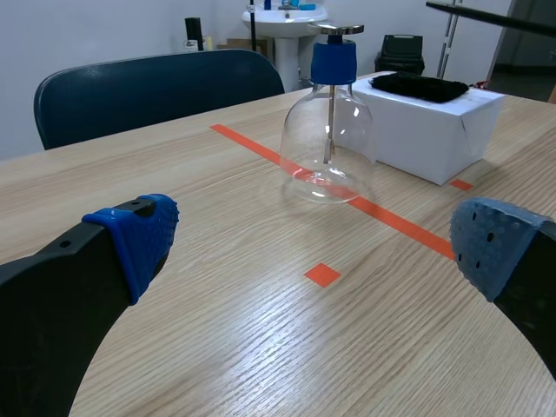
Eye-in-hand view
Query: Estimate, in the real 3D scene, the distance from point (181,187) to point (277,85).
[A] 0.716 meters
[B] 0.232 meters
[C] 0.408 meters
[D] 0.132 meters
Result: [C] 0.408 meters
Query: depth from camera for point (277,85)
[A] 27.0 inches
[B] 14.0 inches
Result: [A] 27.0 inches
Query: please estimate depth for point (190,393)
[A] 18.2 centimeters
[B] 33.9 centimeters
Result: [A] 18.2 centimeters
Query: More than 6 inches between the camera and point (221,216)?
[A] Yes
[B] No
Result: [A] Yes
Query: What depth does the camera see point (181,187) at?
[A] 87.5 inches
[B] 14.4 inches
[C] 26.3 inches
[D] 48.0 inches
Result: [B] 14.4 inches
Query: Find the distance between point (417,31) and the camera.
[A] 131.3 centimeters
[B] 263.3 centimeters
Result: [B] 263.3 centimeters
